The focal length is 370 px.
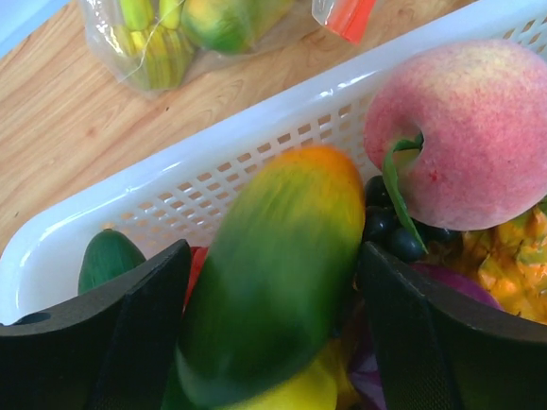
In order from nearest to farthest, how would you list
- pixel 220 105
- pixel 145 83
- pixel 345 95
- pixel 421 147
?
1. pixel 421 147
2. pixel 345 95
3. pixel 145 83
4. pixel 220 105

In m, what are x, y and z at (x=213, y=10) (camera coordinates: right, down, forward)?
(-0.036, -0.116, 0.218)

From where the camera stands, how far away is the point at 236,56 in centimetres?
24.8

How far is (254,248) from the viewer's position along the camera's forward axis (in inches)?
4.88

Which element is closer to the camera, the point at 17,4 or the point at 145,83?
the point at 145,83

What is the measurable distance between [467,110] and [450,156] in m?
0.016

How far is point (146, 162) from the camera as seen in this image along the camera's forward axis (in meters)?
0.161

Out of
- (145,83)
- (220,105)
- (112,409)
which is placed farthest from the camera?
(220,105)

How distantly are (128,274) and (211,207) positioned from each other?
3.98 inches

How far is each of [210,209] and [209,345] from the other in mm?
102

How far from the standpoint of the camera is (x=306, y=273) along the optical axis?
0.399 ft

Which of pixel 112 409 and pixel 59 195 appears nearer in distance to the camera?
pixel 112 409

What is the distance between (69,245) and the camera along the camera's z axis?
6.68 inches

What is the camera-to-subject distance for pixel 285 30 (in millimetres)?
253

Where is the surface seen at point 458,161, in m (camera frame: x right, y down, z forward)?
(0.065, -0.015, 0.127)

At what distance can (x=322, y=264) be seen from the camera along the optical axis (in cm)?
12.6

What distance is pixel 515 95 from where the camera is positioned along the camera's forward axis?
0.119m

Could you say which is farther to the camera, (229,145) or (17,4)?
(17,4)

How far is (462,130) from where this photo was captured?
0.124m

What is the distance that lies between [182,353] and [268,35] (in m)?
0.205

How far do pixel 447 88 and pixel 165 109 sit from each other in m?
0.206

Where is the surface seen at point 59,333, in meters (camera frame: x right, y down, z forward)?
(-0.035, 0.021, 0.060)

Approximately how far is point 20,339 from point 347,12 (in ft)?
0.421
